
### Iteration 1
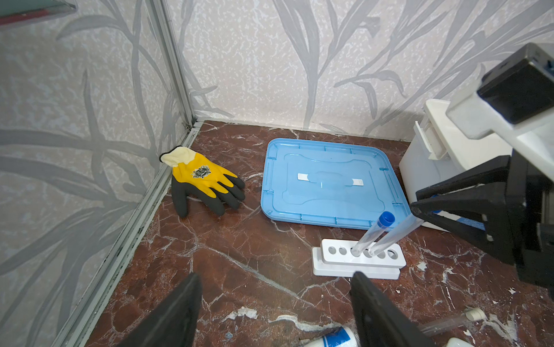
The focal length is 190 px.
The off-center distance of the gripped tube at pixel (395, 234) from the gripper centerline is 169 mm to the right.
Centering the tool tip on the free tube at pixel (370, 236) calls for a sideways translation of 139 mm to the right.

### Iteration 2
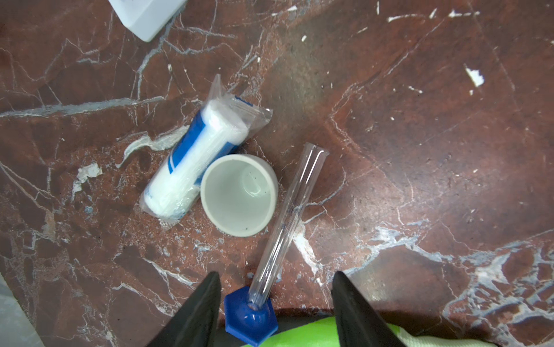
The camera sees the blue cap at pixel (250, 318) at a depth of 136 mm.
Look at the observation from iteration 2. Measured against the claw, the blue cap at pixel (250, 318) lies left.
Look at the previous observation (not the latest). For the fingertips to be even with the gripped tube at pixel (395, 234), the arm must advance 143 mm.
